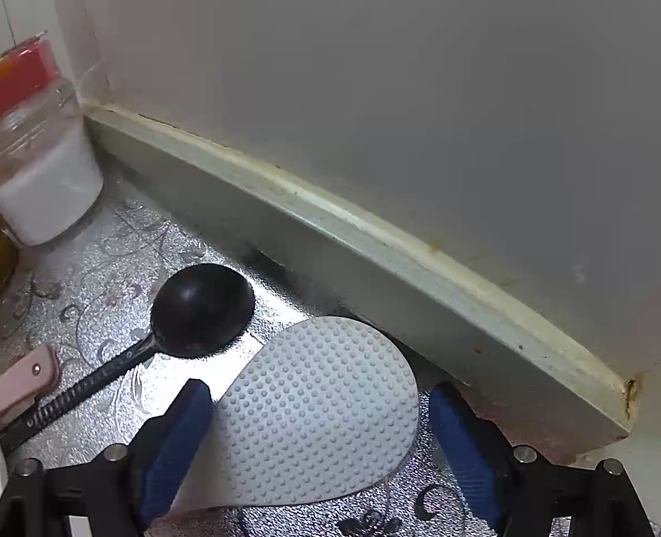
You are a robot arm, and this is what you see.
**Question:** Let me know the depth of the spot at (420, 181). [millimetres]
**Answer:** About 91 mm.

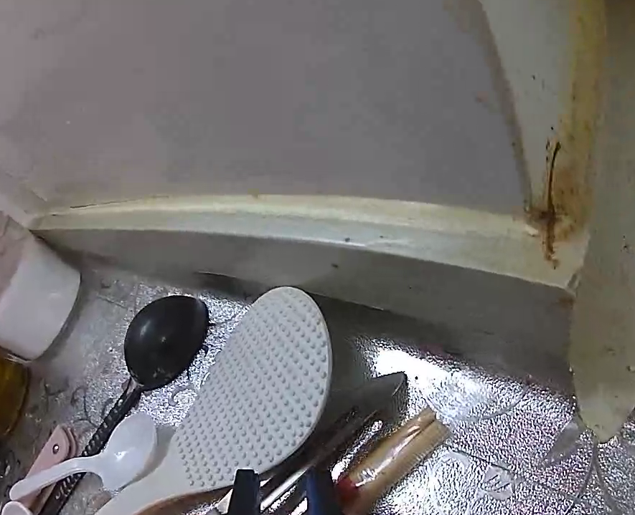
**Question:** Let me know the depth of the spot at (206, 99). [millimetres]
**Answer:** About 103 mm.

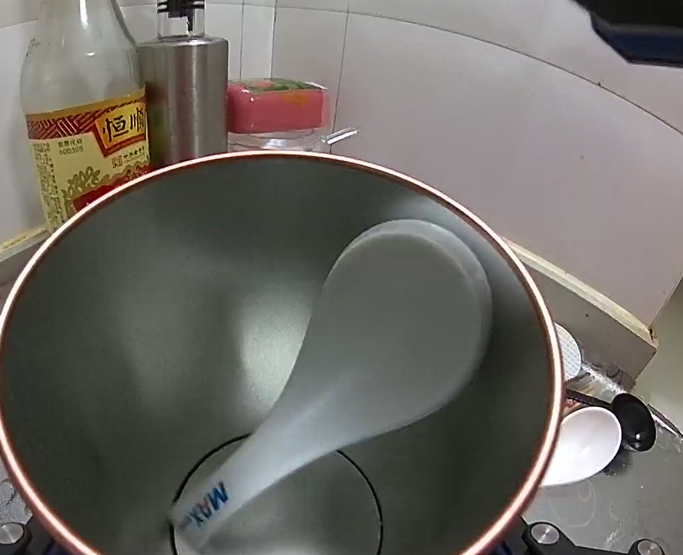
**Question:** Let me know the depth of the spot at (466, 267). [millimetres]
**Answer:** About 74 mm.

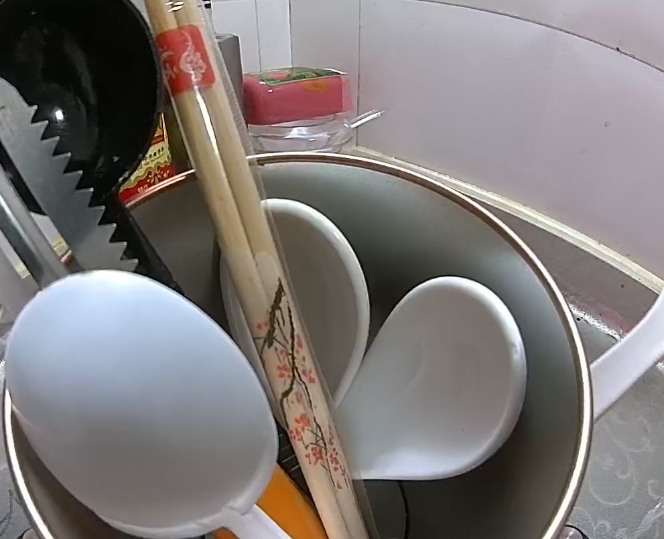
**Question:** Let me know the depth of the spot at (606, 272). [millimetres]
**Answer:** About 253 mm.

